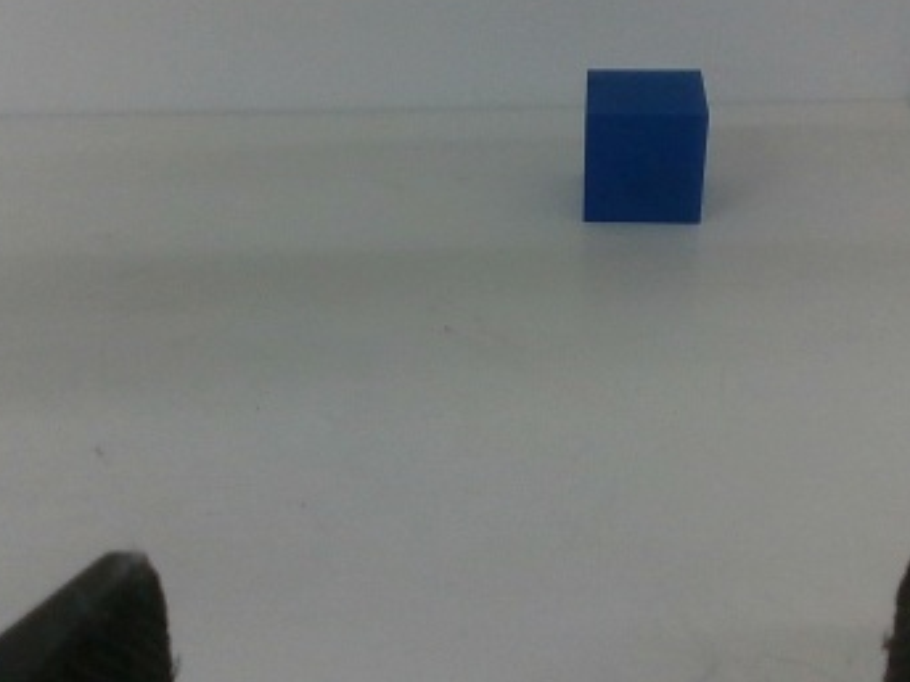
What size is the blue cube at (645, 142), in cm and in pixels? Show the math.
True size ~ 6.7 cm
Edge pixels: (643, 219), (648, 71)
Size in the image = sqrt((648 - 643)**2 + (219 - 71)**2) = 148 px
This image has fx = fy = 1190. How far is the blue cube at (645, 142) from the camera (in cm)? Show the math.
Depth = focal length * true size / size in the image = 1190 * 6.7 / 148 = 53.9 cm
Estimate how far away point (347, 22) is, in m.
0.624
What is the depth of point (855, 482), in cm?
36.3
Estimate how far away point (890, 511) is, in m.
0.351
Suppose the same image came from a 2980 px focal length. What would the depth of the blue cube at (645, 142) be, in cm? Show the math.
Depth = focal length * true size / size in the image = 2980 * 6.7 / 148 = 134.9 cm
